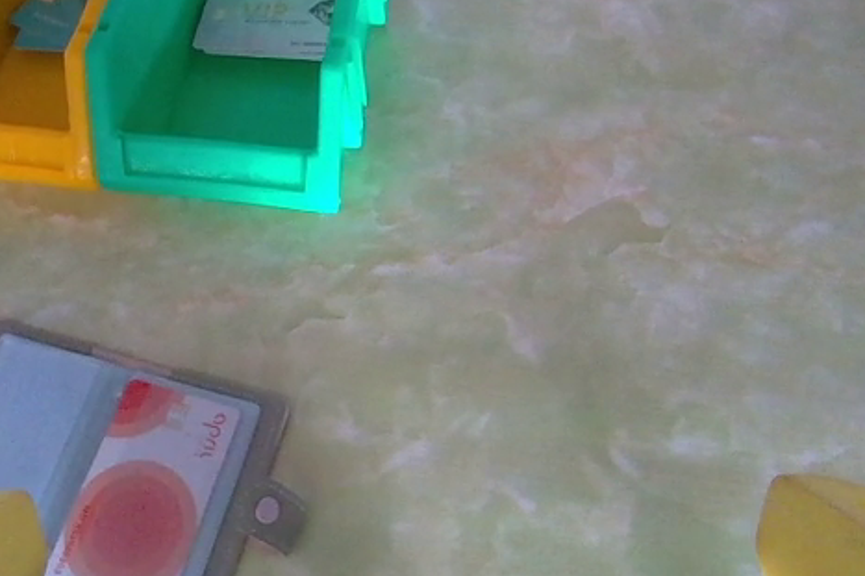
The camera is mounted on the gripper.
To get the grey card holder at (141, 458) out of the picture by the longest sideways route, do I slide it left or right?

right

If the image were mirrored left to right before planning, on which side, left or right, would the white credit card at (260, 17) appear?

right

Say the grey card holder at (141, 458) is blown rightward. Does it drift toward the middle or the edge of the image?

the middle

For the white credit card at (260, 17) to stay on its side of the gripper but get farther away, must it move left or right in the camera's view?

left

